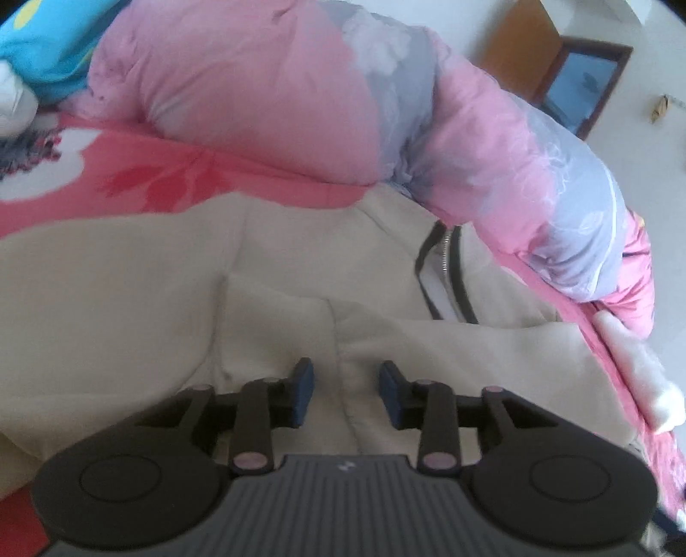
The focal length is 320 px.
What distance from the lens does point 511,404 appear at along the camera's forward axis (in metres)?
0.08

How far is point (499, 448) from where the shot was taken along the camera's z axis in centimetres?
6.0

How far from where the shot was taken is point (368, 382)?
0.15 metres

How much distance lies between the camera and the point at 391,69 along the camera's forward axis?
329mm

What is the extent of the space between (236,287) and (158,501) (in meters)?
0.12

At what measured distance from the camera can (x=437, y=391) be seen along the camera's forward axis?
3.79 inches

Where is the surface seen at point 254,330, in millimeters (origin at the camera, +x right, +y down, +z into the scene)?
(-44, 19, 150)

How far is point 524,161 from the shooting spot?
0.37m

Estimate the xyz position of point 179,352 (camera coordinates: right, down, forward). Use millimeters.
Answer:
(-76, 28, 131)

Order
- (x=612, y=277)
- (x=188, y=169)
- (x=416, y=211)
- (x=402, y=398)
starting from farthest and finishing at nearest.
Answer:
(x=612, y=277)
(x=416, y=211)
(x=188, y=169)
(x=402, y=398)

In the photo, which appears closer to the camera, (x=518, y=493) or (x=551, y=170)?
(x=518, y=493)

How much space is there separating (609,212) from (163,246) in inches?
24.24

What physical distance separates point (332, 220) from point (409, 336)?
136 mm

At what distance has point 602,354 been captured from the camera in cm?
44.9

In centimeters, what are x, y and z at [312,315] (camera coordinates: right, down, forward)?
(-1.8, 1.3, 17.0)

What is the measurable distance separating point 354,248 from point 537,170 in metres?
0.31

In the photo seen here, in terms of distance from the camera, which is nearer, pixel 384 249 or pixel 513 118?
pixel 384 249

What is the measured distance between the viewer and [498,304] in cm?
32.2

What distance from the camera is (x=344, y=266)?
0.777 feet

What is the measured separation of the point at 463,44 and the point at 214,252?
2605 mm

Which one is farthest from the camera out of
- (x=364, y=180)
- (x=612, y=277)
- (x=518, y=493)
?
(x=612, y=277)

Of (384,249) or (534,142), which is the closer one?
(384,249)

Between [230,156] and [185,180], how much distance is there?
6.8 cm
